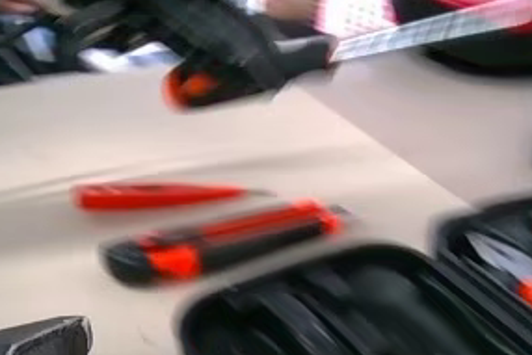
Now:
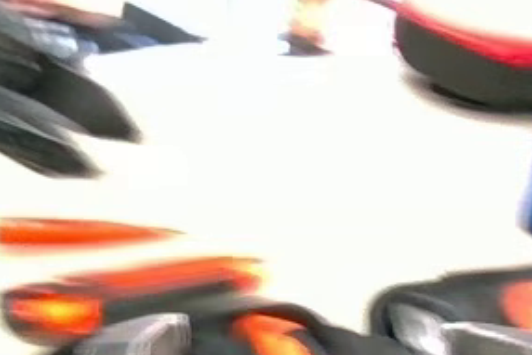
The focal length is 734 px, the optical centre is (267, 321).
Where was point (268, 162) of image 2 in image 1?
[312, 128]
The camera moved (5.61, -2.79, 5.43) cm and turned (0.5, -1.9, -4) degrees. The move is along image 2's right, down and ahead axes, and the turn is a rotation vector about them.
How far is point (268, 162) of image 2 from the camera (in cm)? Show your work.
Same point in image 1: (312, 128)
Lens distortion: small
Corrected for the turn = (312, 128) rotated by (-0.5, 1.9, 4) degrees = (349, 139)
Shift in x = 349 − 268 = 81 px
Pixels from centre = 349 − 267 = 82 px
Depth = (focal length × move right − pixels from centre × move ahead) / shift = (734 × 5.61 − 82 × 5.43) / 81 = (4117.74 − 445.26) / 81 = 3672.48 / 81 = 45.3 cm
